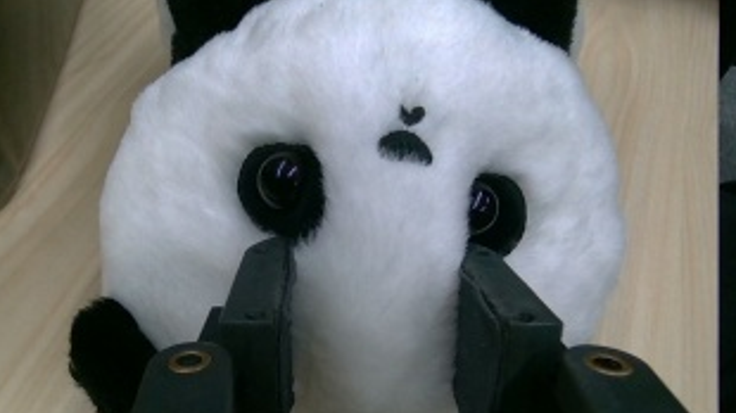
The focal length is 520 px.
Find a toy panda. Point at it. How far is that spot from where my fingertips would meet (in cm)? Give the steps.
Where the fingertips would meet: pixel (366, 290), depth ≈ 11.4 cm
Toy panda: pixel (366, 122), depth ≈ 8.7 cm
Forward = object depth - fingertip depth = 8.7 - 11.4 = -2.7 cm
Right of the fingertips ≈ -0.2 cm
Down from the fingertips ≈ -3.0 cm
Total distance = √(forward² + right² + down²) = √((-2.7)² + (-0.2)² + (-3.0)²) = 4.0 cm
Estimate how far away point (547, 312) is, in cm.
7.4
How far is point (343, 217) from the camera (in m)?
0.091
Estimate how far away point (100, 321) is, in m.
0.107
